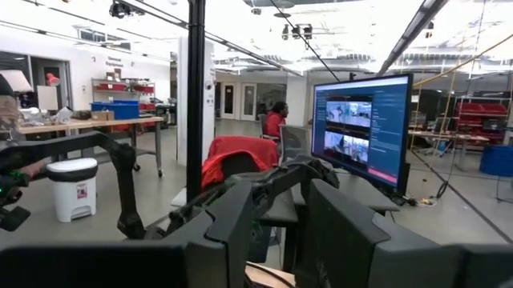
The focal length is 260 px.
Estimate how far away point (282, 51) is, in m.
5.418
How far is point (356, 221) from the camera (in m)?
0.068
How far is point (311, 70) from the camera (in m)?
5.696
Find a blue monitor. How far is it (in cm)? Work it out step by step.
Location: (361, 106)
Opposite edges: (355, 174), (363, 79)
Size in the image = sqrt((363 - 355)^2 + (174 - 79)^2) = 95 px
True size ≈ 41.8 cm
Depth = focal length * true size / size in the image = 260 * 41.8 / 95 = 114.4 cm
